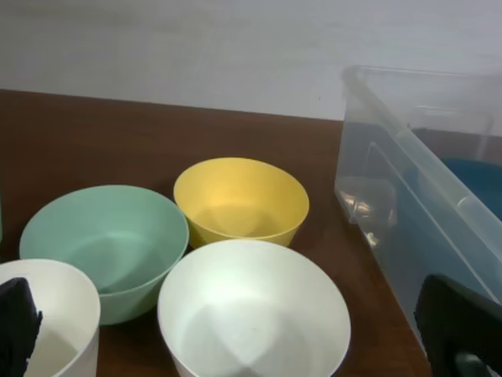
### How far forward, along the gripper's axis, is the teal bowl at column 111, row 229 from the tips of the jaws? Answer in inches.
8.4 in

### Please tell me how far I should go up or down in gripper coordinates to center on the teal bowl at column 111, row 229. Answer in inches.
down: 5.5 in

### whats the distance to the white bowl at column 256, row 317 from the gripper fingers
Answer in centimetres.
21.2 cm

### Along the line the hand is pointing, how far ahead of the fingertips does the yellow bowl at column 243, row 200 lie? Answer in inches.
10.9 in

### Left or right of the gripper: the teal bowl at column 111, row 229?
left

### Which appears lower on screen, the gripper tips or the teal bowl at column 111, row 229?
the gripper tips

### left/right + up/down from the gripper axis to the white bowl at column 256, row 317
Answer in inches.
right: 0.7 in, down: 6.3 in

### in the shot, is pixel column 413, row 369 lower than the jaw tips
yes

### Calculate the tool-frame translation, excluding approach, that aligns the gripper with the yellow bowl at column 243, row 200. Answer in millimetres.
right: 12 mm, down: 148 mm

